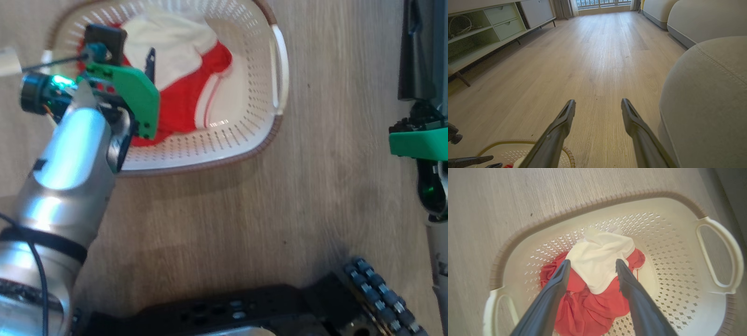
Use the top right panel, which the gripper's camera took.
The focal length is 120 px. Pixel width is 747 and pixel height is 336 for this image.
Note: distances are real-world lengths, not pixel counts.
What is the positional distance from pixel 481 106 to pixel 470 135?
0.758ft

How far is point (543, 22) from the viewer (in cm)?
188.3

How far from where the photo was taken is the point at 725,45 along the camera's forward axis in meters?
0.22

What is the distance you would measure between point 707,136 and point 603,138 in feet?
1.13

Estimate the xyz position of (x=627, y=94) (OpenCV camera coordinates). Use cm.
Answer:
(16.8, 5.6, 64.7)

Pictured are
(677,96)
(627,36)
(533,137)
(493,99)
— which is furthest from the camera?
(627,36)

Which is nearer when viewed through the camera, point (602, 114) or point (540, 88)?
point (602, 114)

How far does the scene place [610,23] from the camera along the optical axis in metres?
2.05

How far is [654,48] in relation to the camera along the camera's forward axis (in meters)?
1.06

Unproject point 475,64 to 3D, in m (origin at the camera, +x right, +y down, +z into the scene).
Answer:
(-1.420, -0.233, 1.290)

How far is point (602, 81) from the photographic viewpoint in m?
0.77

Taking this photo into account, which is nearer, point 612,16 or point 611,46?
point 611,46

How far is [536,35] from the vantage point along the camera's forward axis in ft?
6.61

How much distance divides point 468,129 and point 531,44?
1.36m

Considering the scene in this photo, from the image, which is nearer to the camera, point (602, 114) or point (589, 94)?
point (602, 114)

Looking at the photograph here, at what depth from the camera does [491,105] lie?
709 mm

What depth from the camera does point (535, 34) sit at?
82.07 inches

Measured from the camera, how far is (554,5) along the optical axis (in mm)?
2897

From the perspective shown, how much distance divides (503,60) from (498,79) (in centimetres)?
46.3

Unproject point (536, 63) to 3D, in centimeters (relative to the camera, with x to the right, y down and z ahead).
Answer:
(-58.3, -19.5, 110.4)

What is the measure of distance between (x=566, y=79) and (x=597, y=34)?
1.08m

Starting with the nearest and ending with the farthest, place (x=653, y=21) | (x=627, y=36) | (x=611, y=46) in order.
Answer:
(x=611, y=46), (x=627, y=36), (x=653, y=21)

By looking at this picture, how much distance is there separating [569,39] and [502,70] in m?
0.87
